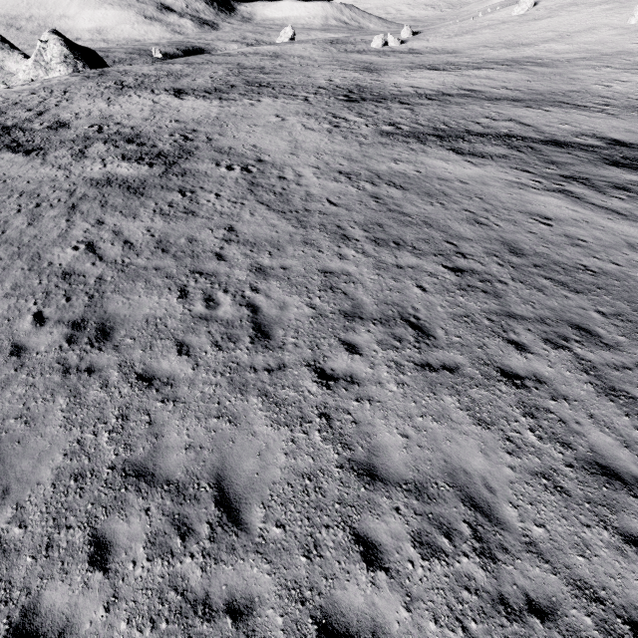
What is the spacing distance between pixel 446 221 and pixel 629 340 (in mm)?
6942

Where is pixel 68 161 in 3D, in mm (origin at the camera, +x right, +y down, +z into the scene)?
(-14454, -9052, 18391)

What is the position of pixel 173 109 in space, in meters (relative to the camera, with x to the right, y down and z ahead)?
(-13.22, -19.13, 29.08)

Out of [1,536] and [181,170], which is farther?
[181,170]

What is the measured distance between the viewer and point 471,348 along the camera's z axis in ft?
25.5

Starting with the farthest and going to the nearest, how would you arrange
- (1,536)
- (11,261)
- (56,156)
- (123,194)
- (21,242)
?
(56,156)
(123,194)
(21,242)
(11,261)
(1,536)

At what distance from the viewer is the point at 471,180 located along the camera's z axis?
1571 centimetres

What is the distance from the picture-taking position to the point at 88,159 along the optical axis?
738 inches

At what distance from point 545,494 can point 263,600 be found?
188 inches

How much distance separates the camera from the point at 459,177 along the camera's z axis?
16.0m

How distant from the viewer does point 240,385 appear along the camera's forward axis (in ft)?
23.1

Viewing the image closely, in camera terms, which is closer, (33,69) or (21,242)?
(21,242)

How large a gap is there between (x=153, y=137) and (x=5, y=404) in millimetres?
21672

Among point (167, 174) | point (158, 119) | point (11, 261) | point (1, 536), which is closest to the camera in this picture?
point (1, 536)

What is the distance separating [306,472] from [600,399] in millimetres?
6317

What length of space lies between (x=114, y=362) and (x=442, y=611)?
7.85 meters

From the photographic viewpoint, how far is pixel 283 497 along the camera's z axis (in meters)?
5.38

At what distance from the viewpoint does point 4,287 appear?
31.9 ft

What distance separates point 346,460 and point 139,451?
12.7ft

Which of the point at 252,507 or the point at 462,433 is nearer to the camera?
the point at 252,507

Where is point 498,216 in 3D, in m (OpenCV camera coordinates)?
(7.26, -4.12, 12.87)

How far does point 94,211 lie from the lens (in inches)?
533

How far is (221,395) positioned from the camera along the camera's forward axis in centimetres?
687
